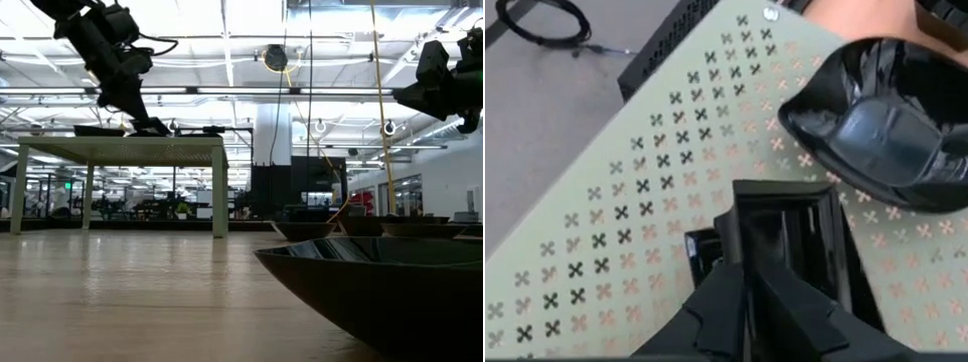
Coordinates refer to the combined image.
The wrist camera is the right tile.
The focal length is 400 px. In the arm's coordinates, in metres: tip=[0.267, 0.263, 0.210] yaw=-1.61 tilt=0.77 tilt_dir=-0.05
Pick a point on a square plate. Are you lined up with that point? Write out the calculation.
Square plate: at (783, 238)
Going straight down, the gripper lands at: (728, 307)
Offset right in the picture: about 0.014 m
Offset up in the picture: about 0.012 m
Picture right, in the arm's axes = (cos(yaw), sin(yaw)) = (cos(-1.61), sin(-1.61)) = (-0.039, -0.999)
Picture up, in the arm's axes = (-sin(yaw), cos(yaw)) = (0.999, -0.039)
Move = offset right * picture right + offset up * picture up = 0.014 * (-0.039, -0.999) + 0.012 * (0.999, -0.039) = (0.011, -0.014) m
Goal = tip + move = (0.267, 0.263) + (0.011, -0.014) = (0.278, 0.249) m
Distance to move = sqrt(0.011^2 + (-0.014)^2) = 0.018 m
Lined up (within 0.02 m)? 0.018 < 0.02, so yes
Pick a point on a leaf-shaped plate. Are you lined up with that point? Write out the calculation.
Leaf-shaped plate: at (912, 123)
Going straight down, the gripper lands at: (728, 307)
Offset right in the picture: about 0.082 m
Offset up in the picture: about 0.075 m
Picture right, in the arm's axes = (cos(yaw), sin(yaw)) = (cos(-1.61), sin(-1.61)) = (-0.039, -0.999)
Picture up, in the arm's axes = (-sin(yaw), cos(yaw)) = (0.999, -0.039)
Move = offset right * picture right + offset up * picture up = 0.082 * (-0.039, -0.999) + 0.075 * (0.999, -0.039) = (0.072, -0.085) m
Goal = tip + move = (0.267, 0.263) + (0.072, -0.085) = (0.339, 0.178) m
Distance to move = sqrt(0.072^2 + (-0.085)^2) = 0.111 m
Lined up (within 0.02 m)? 0.111 >= 0.02, so no
